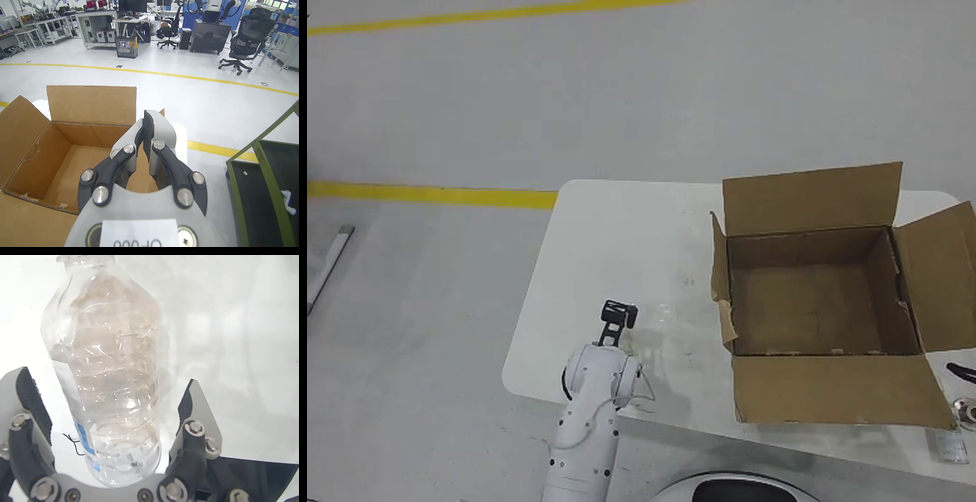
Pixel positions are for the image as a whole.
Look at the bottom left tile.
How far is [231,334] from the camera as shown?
0.426 feet

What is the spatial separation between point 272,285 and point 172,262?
61 mm

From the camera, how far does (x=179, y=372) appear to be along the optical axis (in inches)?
5.84

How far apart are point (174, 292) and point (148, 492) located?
11.3cm

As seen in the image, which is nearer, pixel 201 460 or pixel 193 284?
pixel 201 460

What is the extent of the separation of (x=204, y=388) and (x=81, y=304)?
118 millimetres

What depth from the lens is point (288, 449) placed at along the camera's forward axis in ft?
0.607

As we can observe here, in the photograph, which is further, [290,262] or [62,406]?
[62,406]

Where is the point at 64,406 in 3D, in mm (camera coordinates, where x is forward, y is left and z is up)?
(180, 95, -32)

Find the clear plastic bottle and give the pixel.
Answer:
[99,322]

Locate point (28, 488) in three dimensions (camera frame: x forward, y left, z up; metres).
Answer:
(0.055, 0.045, -0.042)

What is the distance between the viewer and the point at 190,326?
0.128 meters

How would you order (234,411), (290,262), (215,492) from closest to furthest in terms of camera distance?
(215,492) → (290,262) → (234,411)

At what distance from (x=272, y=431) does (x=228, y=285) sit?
0.135 m

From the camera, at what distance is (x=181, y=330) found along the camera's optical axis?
0.130 m

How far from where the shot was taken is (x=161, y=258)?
10.6 centimetres

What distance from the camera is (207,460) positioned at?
8.9 cm

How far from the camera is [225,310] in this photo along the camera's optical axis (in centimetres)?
12.2
